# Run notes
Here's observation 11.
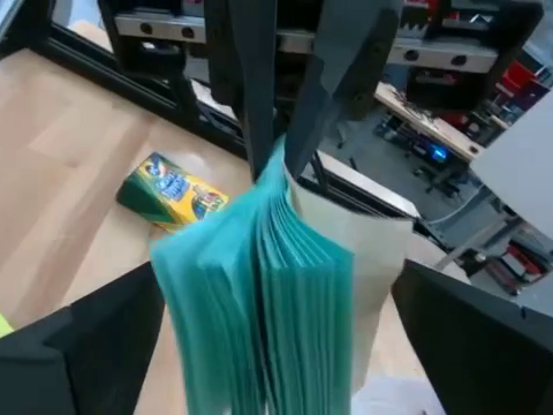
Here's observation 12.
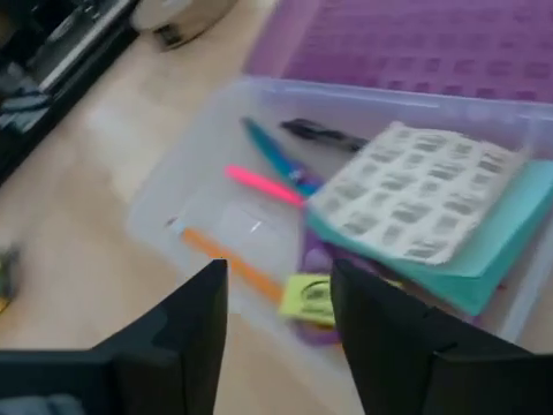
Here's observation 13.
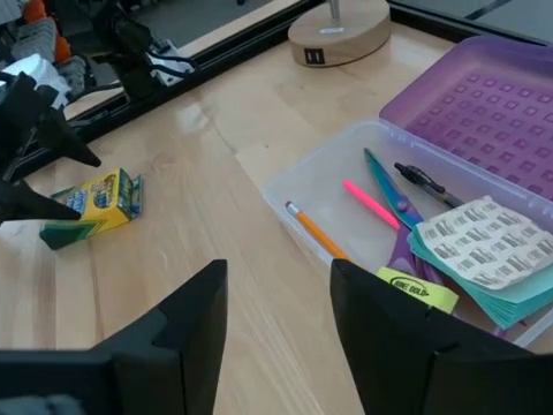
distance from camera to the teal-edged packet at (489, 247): 250 millimeters.
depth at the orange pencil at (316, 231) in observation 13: 322 millimeters.
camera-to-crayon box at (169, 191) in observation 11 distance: 356 millimeters.
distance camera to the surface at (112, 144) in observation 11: 401 millimeters.
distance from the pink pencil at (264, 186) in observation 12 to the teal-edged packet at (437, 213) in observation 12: 109 millimeters.
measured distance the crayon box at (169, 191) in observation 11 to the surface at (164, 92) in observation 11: 215 millimeters.
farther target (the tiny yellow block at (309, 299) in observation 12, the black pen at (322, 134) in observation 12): The black pen.
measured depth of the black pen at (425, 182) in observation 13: 323 millimeters.
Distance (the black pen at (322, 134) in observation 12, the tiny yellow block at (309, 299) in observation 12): 112 millimeters.
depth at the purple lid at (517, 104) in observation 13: 358 millimeters.
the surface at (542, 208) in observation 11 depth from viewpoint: 454 millimeters.
